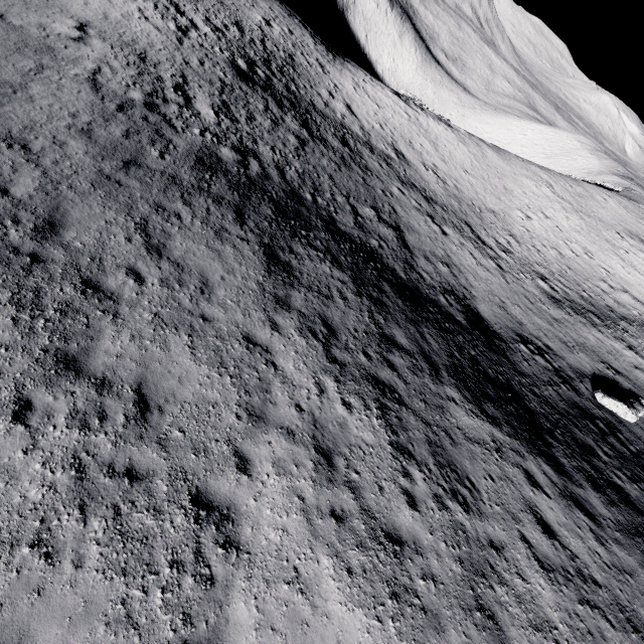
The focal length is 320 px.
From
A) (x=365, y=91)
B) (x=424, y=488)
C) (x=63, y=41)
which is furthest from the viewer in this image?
(x=365, y=91)

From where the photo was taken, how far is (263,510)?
647cm

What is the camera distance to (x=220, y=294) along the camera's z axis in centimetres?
967

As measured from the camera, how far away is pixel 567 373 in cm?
1544

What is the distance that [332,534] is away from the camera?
662 centimetres

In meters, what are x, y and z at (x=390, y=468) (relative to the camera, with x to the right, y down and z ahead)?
(1.74, 3.70, 8.15)

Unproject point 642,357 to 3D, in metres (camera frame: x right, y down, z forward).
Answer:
(19.95, 2.22, 20.05)

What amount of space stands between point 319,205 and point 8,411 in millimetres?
14080

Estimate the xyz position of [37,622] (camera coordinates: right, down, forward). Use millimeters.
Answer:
(-3952, 4176, 4477)

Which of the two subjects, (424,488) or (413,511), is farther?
(424,488)

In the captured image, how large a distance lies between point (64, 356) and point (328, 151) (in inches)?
798

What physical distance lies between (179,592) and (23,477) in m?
3.21

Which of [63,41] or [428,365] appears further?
[63,41]

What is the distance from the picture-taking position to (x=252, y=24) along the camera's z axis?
27625 millimetres

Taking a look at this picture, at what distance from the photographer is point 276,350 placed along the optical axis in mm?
9258

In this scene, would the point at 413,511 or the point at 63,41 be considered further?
the point at 63,41

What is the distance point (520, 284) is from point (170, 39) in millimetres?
26959

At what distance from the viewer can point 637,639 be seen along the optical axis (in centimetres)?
735

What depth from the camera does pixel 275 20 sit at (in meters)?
31.5

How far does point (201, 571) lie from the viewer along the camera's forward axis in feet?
18.1

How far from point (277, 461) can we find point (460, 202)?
1120 inches

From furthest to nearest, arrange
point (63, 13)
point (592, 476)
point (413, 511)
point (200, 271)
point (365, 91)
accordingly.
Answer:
point (365, 91) → point (63, 13) → point (592, 476) → point (200, 271) → point (413, 511)

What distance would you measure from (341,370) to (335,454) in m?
2.56
